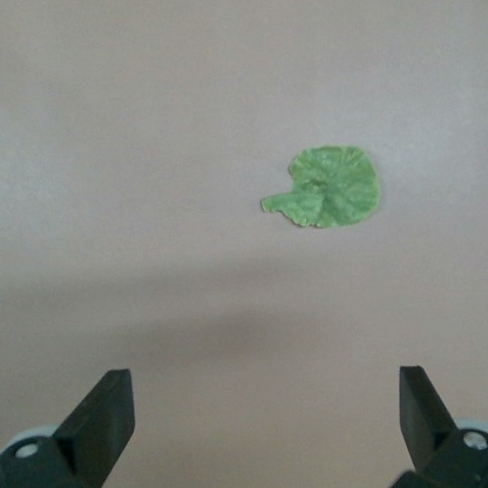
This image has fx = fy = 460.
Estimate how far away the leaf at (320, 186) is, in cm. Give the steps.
True size ≈ 9.9 cm
Edge pixels: (320, 148), (320, 226)
Size in the image = 226 - 148 = 78 px
Distance = focal length × true size / size in the image = 460 × 9.9 / 78 = 58.4 cm
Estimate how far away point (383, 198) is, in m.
0.574
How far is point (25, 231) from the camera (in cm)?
58.2
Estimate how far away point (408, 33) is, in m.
0.569
